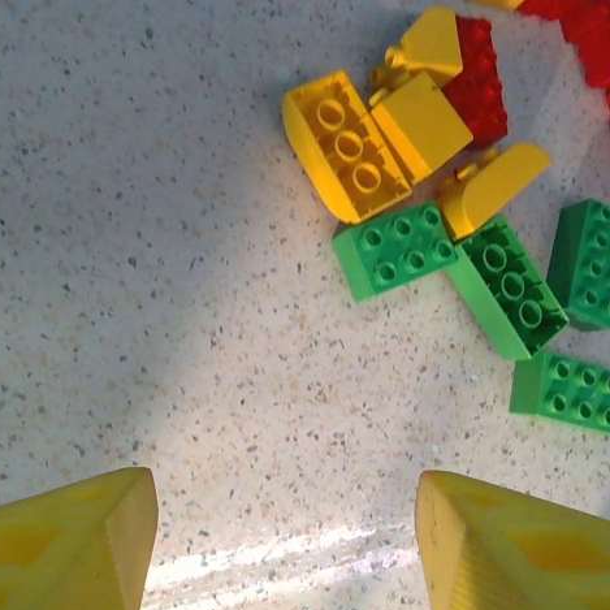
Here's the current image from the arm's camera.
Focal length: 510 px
<question>To slide the green brick at 496,278 away from the yellow lego brick at 337,142, which way do I push it, left or right, from the camera's view?</question>
<answer>right</answer>
<question>Suppose a hand passes sideways just in front of the lens, blocking the yellow lego brick at 337,142 later than the green brick at 496,278. From which side, right or left, did it enter?</question>
<answer>right</answer>
